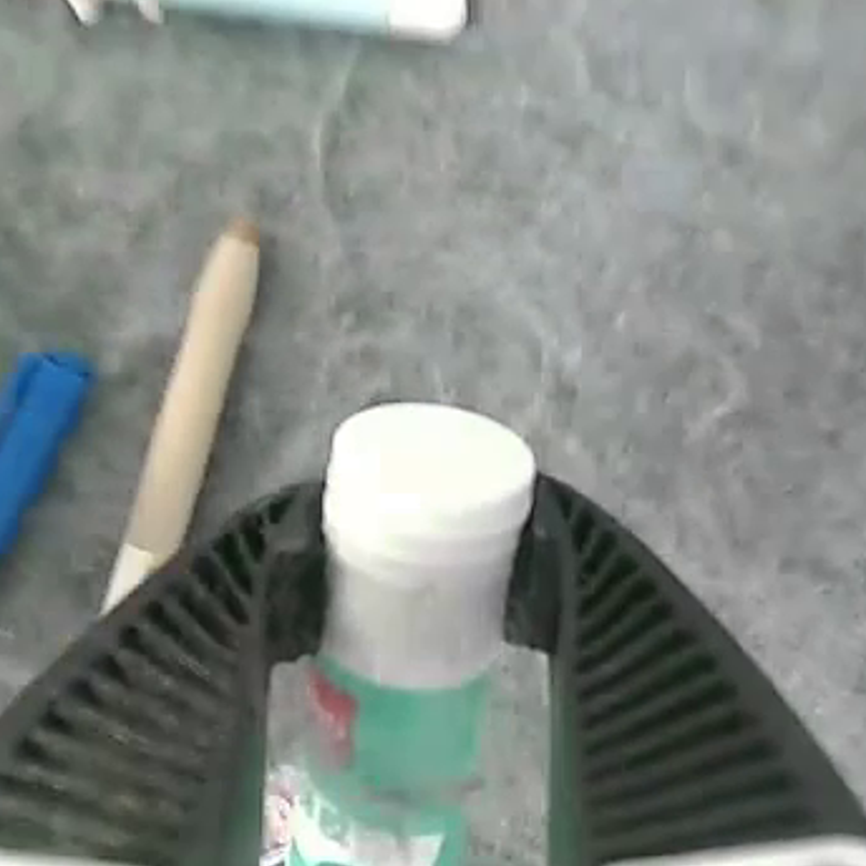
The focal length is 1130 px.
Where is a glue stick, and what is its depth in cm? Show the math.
Position in the image: (429, 660)
Edge pixels: (316, 662), (485, 690)
Span in pixels = sqrt((485 - 316)^2 + (690 - 662)^2) = 171 px
Real span ≈ 1.8 cm
Depth = focal length * real span / span in pixels = 1130 * 1.8 / 171 = 11.9 cm
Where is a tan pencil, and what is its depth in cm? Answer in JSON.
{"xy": [222, 295], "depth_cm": 22.9}
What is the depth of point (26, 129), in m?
0.238
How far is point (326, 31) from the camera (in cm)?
23.8
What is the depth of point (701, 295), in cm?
23.2
